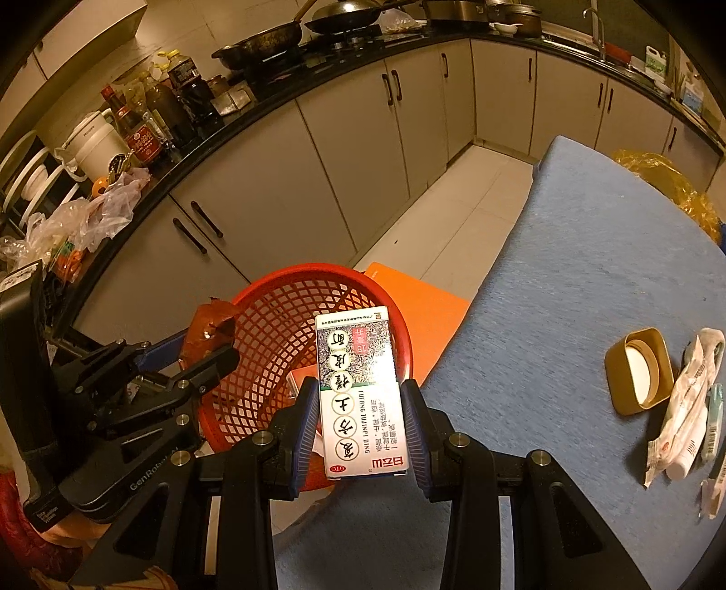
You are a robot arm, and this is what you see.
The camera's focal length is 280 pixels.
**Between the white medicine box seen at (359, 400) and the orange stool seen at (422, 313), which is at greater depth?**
the orange stool

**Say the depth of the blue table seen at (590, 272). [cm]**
about 19.9 cm

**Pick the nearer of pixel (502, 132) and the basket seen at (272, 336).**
the basket seen at (272, 336)

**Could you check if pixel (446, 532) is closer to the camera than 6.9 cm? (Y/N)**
N

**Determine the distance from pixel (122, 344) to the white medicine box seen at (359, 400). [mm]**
about 176 mm

